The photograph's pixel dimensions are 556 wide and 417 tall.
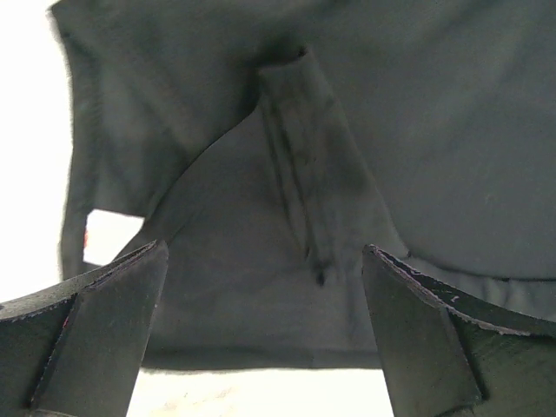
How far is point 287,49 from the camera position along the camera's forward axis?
16.6 cm

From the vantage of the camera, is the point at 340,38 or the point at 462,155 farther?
the point at 462,155

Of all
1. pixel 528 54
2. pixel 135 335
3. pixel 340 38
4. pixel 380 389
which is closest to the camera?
pixel 135 335

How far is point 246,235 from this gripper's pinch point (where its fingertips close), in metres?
0.060

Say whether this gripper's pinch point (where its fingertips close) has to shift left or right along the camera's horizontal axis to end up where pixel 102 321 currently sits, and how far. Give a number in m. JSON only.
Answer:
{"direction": "left", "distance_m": 0.044}

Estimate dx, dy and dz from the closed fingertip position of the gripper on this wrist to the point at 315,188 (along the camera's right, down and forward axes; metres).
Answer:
(0.029, -0.031, 0.055)

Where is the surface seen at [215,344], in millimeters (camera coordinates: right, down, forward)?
(-44, 96, 243)

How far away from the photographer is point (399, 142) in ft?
0.675

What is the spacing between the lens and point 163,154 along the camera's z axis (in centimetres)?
17.4

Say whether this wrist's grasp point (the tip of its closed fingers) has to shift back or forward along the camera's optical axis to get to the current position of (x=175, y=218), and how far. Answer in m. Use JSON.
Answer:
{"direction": "forward", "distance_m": 0.042}

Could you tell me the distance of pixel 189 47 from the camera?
6.09 inches

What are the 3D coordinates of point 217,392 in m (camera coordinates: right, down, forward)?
(-0.047, 0.144, 0.267)

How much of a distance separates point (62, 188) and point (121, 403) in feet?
0.366

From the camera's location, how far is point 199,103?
6.58 inches

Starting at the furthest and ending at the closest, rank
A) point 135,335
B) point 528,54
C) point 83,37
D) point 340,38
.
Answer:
point 528,54, point 340,38, point 83,37, point 135,335

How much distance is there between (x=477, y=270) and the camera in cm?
27.9

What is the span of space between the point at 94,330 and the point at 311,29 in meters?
0.156

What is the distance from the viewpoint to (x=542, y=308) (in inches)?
12.97

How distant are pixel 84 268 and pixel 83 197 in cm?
4.5

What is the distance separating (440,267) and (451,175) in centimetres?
7.9

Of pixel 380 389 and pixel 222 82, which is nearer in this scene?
pixel 222 82

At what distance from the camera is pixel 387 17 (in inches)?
6.73

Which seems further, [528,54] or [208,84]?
[528,54]

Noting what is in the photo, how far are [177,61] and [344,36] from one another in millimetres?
83

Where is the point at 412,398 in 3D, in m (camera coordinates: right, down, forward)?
(0.038, 0.052, 0.094)

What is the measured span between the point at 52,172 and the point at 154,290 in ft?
0.278

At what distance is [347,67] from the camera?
17.8 cm
